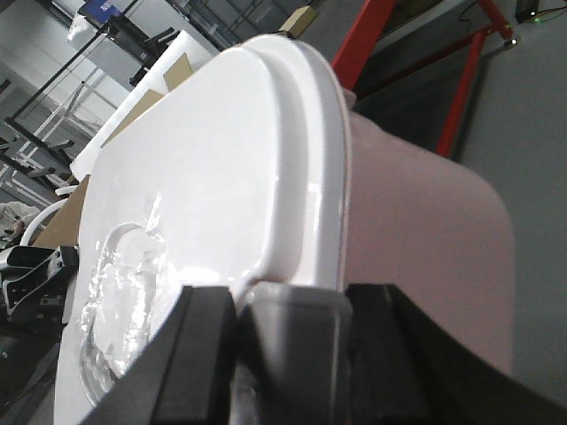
Give an estimate of the distance between the point located at x=213, y=169 and the surface at x=503, y=339. [centimeters]
The segment joining the point located at x=213, y=169 and the surface at x=503, y=339 has a length of 17.8 cm.
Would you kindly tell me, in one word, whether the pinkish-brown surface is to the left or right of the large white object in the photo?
Right
Give me the depth of the point located at x=213, y=169. [centimeters]
The camera sees the point located at x=213, y=169 at a depth of 16.0 cm.
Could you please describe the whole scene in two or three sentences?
A large, pale object with rounded edges and a circular mark on its face fills much of the view, with dark gripper parts in front of it at the bottom. Behind it is a smooth, pinkish-brown surface. The tilted background shows a grey floor, red bars and some cluttered equipment.
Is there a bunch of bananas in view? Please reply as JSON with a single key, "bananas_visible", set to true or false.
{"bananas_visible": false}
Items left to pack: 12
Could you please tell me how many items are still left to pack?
12 items
Judging by depth only, is the surface at x=248, y=68 nearer to the viewer than the surface at x=114, y=237? Answer yes or no.
yes
